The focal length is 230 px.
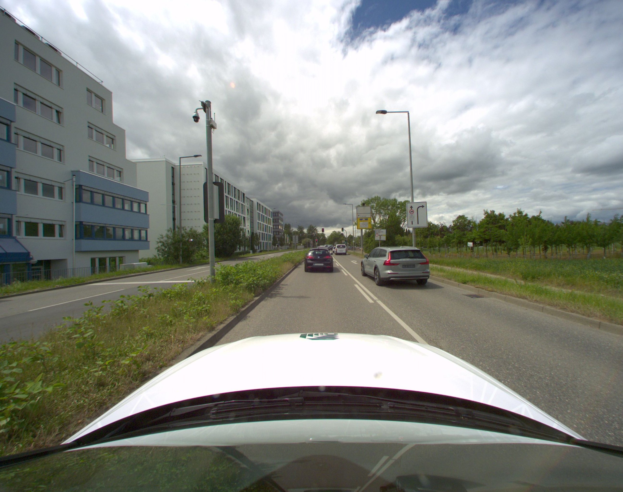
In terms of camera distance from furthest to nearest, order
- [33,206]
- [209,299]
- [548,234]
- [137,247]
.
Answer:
1. [137,247]
2. [548,234]
3. [33,206]
4. [209,299]

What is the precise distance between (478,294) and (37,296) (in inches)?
599

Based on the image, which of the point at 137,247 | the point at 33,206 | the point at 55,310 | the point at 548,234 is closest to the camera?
the point at 55,310

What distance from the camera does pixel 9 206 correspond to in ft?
59.4

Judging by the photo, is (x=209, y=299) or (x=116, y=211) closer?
(x=209, y=299)

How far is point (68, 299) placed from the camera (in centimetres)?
791

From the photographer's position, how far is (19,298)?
840 cm

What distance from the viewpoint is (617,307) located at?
13.8ft

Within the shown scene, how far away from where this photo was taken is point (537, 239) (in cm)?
2559

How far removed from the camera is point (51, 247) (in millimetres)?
21539

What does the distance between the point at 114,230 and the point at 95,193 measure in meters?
4.44

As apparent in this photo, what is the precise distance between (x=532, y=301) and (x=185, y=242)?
23.7 m

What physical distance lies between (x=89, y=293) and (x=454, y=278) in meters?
13.7

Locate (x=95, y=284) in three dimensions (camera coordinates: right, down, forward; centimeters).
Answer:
(-1062, 190, 1125)

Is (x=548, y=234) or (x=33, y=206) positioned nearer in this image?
(x=33, y=206)

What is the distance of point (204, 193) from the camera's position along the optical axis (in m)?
7.91

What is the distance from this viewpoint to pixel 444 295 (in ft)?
22.7

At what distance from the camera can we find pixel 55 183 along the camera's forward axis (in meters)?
22.1

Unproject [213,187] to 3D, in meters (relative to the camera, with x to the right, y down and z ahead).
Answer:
(-3.41, -1.87, 7.73)

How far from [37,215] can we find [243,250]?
4522 cm

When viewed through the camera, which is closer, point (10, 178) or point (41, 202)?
point (10, 178)

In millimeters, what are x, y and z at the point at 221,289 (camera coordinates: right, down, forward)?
(-2386, 1123, 5891)

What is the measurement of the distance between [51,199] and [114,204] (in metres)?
5.72
